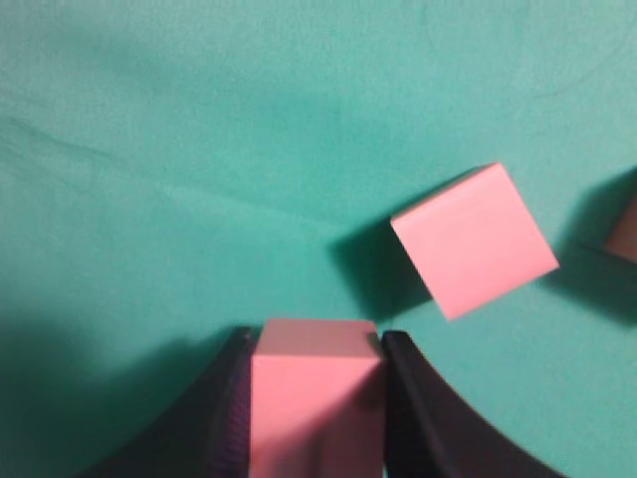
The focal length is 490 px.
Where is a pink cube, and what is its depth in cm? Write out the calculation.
Position in the image: (317, 425)
Endpoints: (252, 398), (384, 398)
Size in the image = 384 − 252 = 132 px
Physical size ≈ 2.8 cm
Distance = focal length × physical size / size in the image = 490 × 2.8 / 132 = 10.4 cm
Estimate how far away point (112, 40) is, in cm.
16.9
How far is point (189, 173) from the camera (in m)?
0.167
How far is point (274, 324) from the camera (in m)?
0.126
